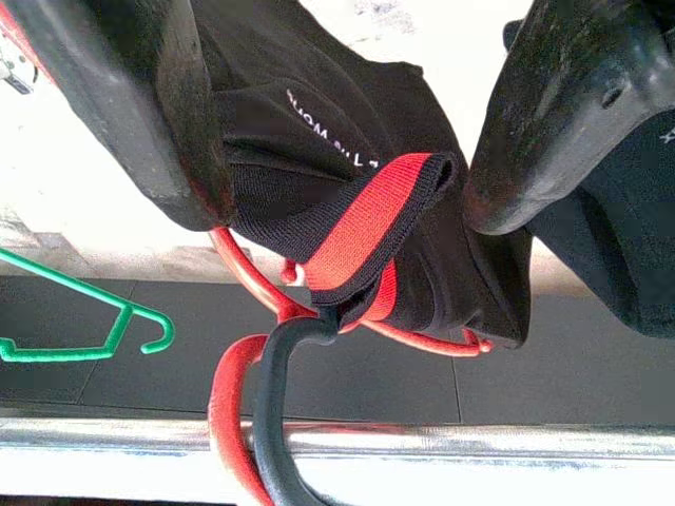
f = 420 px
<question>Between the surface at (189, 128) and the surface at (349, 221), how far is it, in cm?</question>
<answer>roughly 4.9 centimetres</answer>
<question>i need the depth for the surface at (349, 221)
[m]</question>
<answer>roughly 0.108 metres</answer>
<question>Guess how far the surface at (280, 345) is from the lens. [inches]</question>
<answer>roughly 4.0 inches</answer>
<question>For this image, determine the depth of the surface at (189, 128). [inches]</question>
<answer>roughly 2.8 inches</answer>
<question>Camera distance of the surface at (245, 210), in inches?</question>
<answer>roughly 4.5 inches</answer>
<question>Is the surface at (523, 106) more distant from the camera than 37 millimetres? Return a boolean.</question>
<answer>true</answer>
